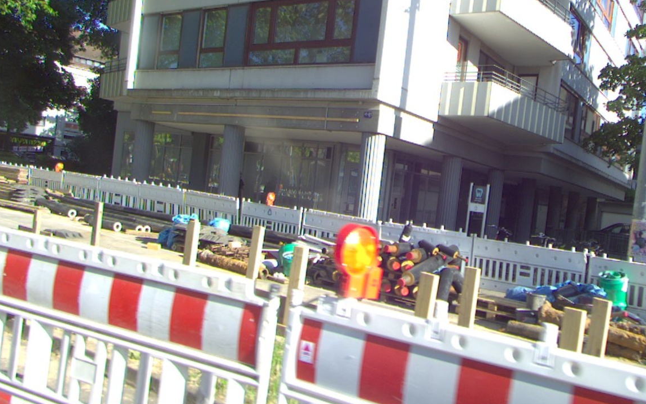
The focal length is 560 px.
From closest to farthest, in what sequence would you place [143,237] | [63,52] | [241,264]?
[241,264] → [143,237] → [63,52]

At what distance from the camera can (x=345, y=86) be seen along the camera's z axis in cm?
1414

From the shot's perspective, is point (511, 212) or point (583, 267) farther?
point (511, 212)

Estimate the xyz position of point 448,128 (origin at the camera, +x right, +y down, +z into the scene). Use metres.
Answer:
(3.76, -2.12, 16.35)

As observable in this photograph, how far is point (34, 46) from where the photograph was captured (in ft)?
114

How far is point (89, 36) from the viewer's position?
4779 cm

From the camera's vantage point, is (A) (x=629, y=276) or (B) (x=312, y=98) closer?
(A) (x=629, y=276)

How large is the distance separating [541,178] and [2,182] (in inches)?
795

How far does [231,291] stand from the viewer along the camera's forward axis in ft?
28.4

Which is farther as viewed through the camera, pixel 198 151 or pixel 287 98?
pixel 198 151

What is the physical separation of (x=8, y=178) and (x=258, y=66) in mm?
11445

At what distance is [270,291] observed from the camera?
29.6 ft

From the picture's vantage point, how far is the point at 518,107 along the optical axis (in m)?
15.5

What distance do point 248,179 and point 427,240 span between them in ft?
34.4

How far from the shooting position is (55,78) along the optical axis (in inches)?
1433

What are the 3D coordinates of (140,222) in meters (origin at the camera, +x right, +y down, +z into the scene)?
(-4.71, 0.53, 15.33)

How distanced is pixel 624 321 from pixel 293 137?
12.2m

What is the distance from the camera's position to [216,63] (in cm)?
1765

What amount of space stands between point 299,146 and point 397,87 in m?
8.40

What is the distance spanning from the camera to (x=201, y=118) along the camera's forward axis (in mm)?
17678

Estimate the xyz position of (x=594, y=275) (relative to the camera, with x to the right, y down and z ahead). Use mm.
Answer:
(4635, 1207, 9025)

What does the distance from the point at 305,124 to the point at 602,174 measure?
1706cm

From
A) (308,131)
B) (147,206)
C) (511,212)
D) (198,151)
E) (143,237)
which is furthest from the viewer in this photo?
(511,212)
